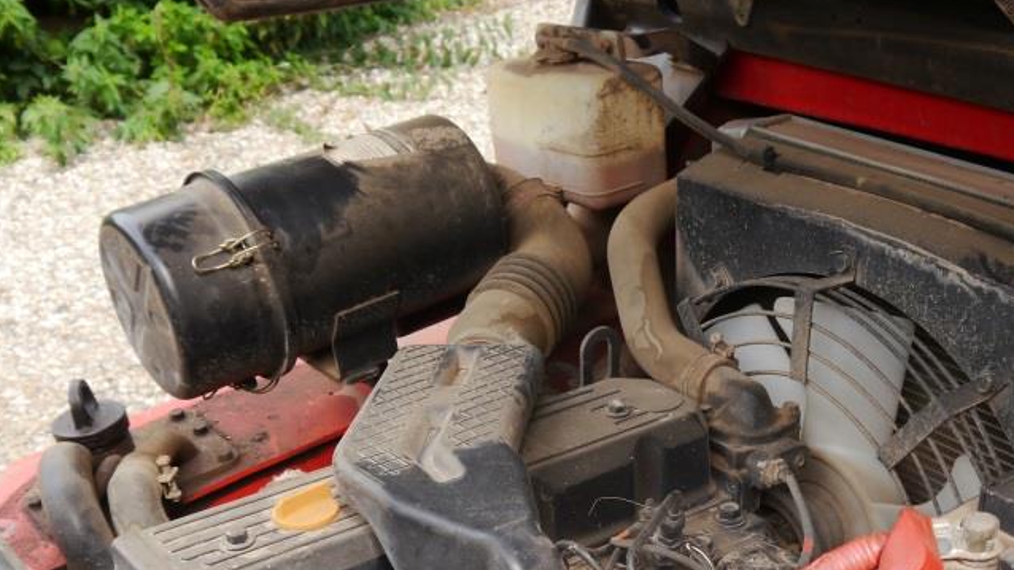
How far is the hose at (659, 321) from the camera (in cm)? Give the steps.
Edges: (639, 194), (740, 428)
Physical size ≈ 22.9 cm
Size in pixels = √((740 - 639)² + (428 - 194)²) = 255 px
Focal length ≈ 1320 px
Distance from the camera = focal length · physical size / size in pixels = 1320 · 22.9 / 255 = 118.5 cm
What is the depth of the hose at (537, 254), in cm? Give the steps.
Edges: (507, 168), (456, 343)
Physical size ≈ 17.4 cm
Size in pixels = √((507 - 456)² + (343 - 168)²) = 182 px
Distance from the camera = focal length · physical size / size in pixels = 1320 · 17.4 / 182 = 126.2 cm
